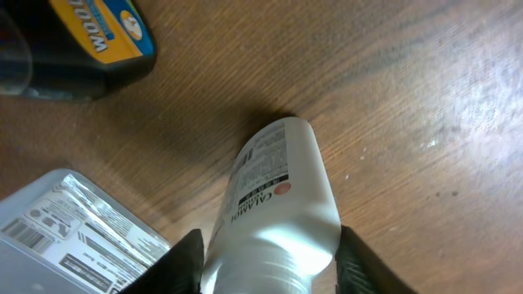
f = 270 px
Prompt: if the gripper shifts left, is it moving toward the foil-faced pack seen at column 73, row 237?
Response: yes

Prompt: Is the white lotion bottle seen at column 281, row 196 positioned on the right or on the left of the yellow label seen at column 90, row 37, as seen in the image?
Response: right

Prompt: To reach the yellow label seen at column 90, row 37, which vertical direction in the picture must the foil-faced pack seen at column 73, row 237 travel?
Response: up

